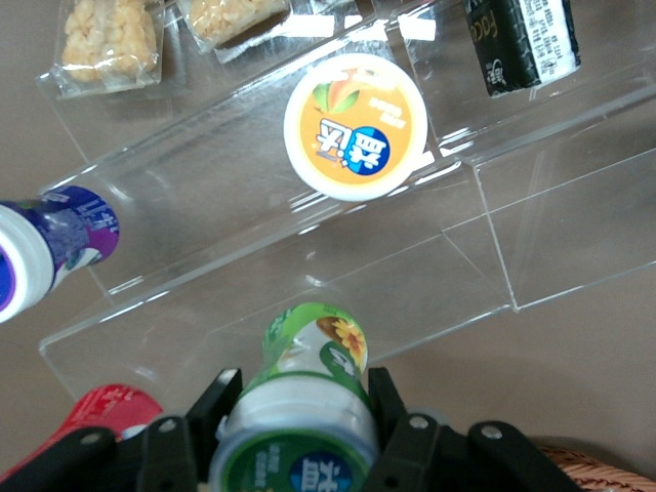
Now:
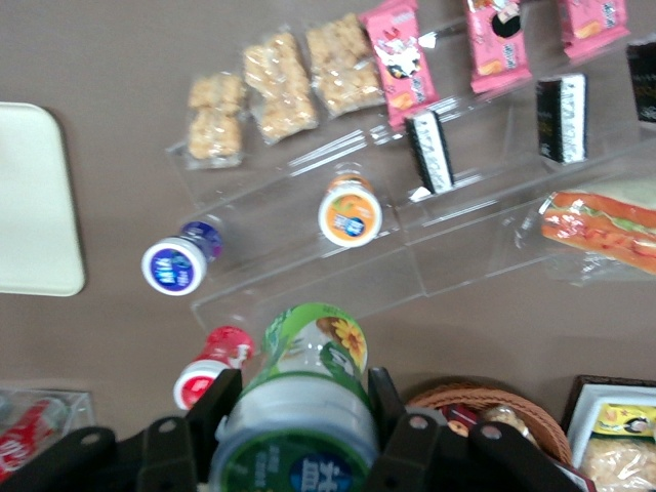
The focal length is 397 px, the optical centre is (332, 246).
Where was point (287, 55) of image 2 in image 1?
out of view
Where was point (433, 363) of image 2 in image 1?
[486, 418]
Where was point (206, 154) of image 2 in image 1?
[94, 71]
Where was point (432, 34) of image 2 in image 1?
out of view
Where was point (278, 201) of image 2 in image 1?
[232, 164]
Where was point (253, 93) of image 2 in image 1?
out of view
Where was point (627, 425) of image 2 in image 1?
out of view
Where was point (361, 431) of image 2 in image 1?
moved
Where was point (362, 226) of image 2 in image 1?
[383, 146]
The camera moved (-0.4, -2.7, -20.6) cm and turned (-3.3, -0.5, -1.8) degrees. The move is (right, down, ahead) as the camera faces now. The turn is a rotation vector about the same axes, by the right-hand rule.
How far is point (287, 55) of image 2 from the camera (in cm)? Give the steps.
Match in image 1: out of view, so can't triangulate
Estimated depth ≈ 43.3 cm
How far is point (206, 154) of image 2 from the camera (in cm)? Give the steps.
Match in image 1: (94, 71)
Lens distortion: small
Corrected for the turn = (94, 71) rotated by (3.3, 0.5, 1.8) degrees = (98, 36)
Disparity in y = 36 − 154 = -118 px
Pixels from centre = 36 − 246 = -210 px
Depth = (focal length × move down − pixels from centre × move ahead) ÷ disparity = (397 × (-2.7) − (-210) × (-20.6)) ÷ (-118) = (-1071.9 − 4326) ÷ (-118) = -5397.9 ÷ (-118) = 45.7 cm
